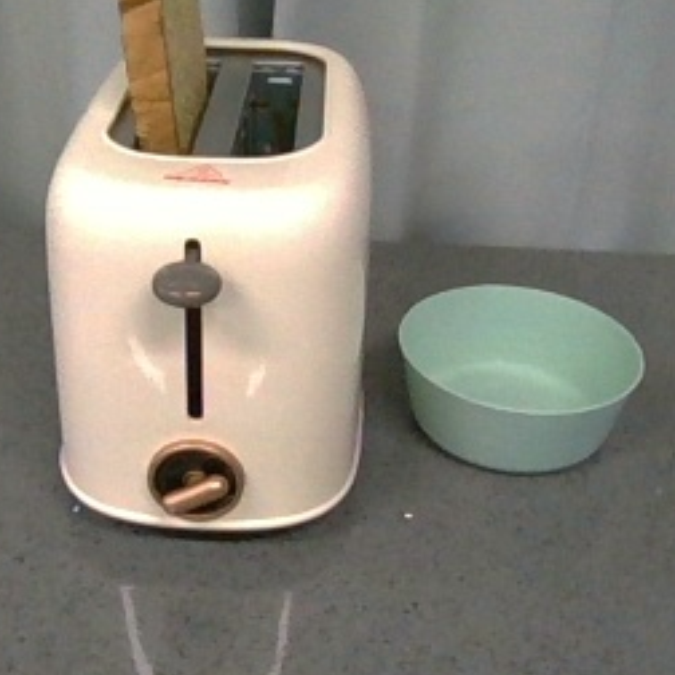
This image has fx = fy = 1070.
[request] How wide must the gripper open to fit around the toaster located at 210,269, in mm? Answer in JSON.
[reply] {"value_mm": 123}
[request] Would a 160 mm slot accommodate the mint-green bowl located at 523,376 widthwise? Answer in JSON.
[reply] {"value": true}
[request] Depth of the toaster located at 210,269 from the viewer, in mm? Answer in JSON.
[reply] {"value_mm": 380}
